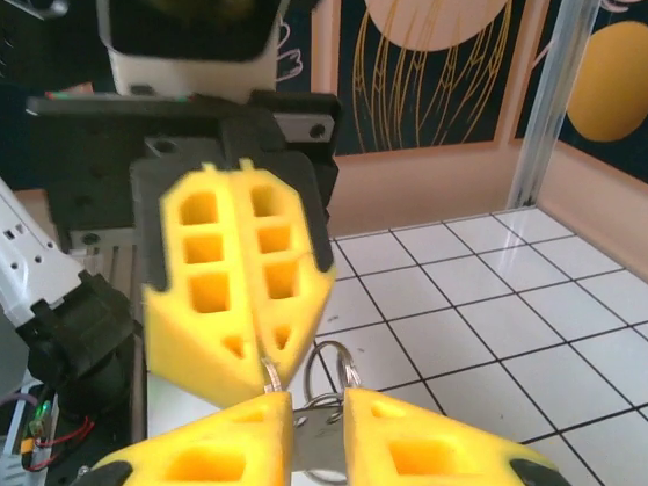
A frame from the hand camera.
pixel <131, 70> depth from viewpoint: 14 cm.
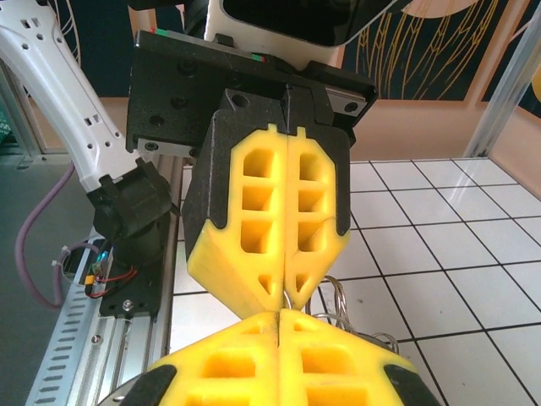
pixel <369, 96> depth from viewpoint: 15 cm.
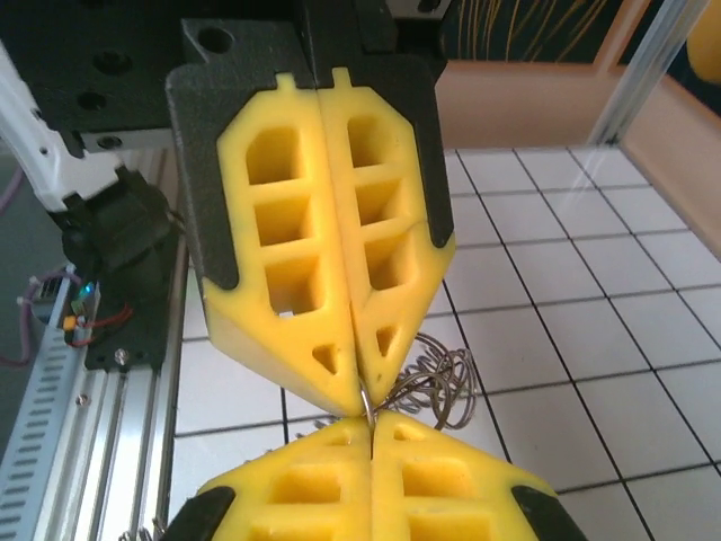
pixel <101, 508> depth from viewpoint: 36 cm.
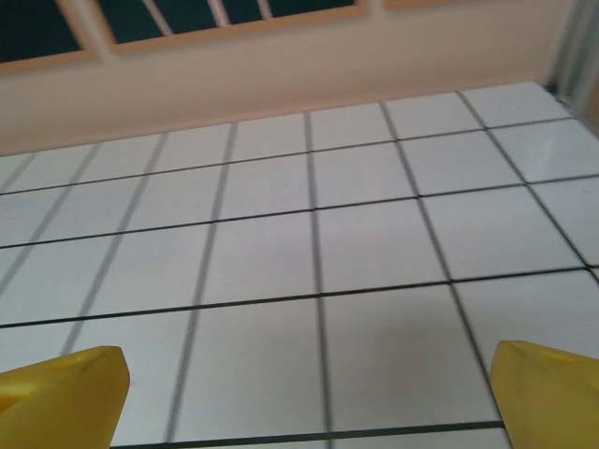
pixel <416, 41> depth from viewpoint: 47 cm.
